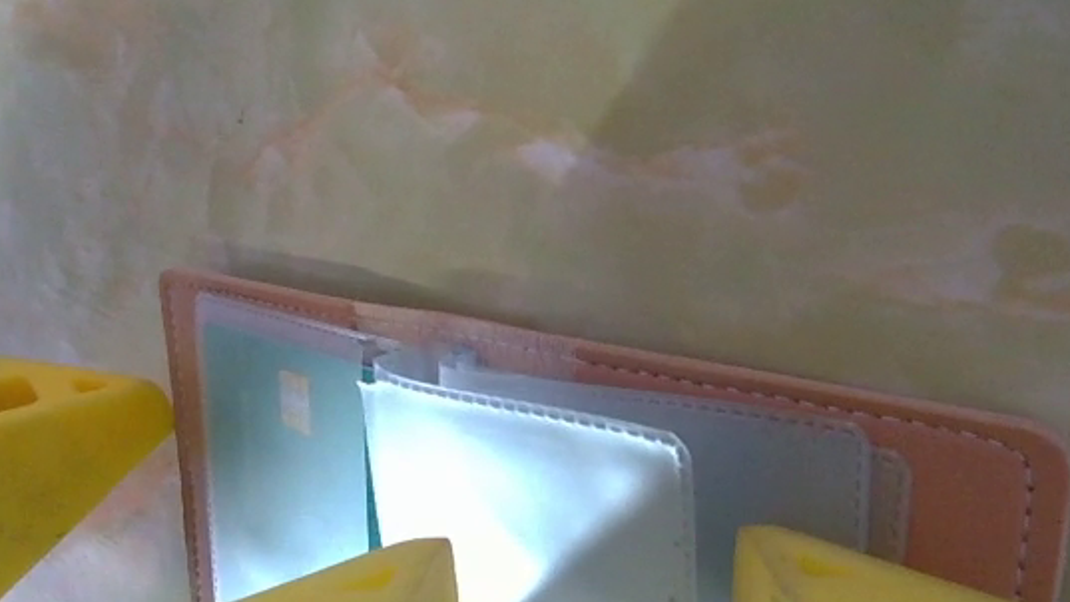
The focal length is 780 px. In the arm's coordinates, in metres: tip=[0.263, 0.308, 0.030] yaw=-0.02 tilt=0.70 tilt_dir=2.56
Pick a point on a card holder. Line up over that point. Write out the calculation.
Card holder: at (973, 483)
Where the gripper would land: (644, 534)
Error right in the image: about 0.039 m
Error up in the image: about 0.013 m
Image right, in the arm's axes = (cos(yaw), sin(yaw)) = (cos(-0.02), sin(-0.02)) = (1.000, -0.020)
Image up, in the arm's axes = (-sin(yaw), cos(yaw)) = (0.020, 1.000)
Move = error right * image right + error up * image up = 0.039 * (1.000, -0.020) + 0.013 * (0.020, 1.000) = (0.039, 0.012) m
Target = tip + move = (0.263, 0.308) + (0.039, 0.012) = (0.302, 0.320) m
Distance to move = sqrt(0.039^2 + 0.012^2) = 0.041 m
Lined up before the move (within 0.02 m)? 0.041 >= 0.02, so no
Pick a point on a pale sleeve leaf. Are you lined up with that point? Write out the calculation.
Pale sleeve leaf: at (535, 523)
Where the gripper would land: (644, 534)
Error right in the image: about -0.017 m
Error up in the image: about -0.001 m
Image right, in the arm's axes = (cos(yaw), sin(yaw)) = (cos(-0.02), sin(-0.02)) = (1.000, -0.020)
Image up, in the arm's axes = (-sin(yaw), cos(yaw)) = (0.020, 1.000)
Move = error right * image right + error up * image up = -0.017 * (1.000, -0.020) + (-0.001) * (0.020, 1.000) = (-0.017, -0.001) m
Target = tip + move = (0.263, 0.308) + (-0.017, -0.001) = (0.246, 0.307) m
Distance to move = sqrt((-0.017)^2 + (-0.001)^2) = 0.017 m
Lined up (within 0.02 m)? 0.017 < 0.02, so yes
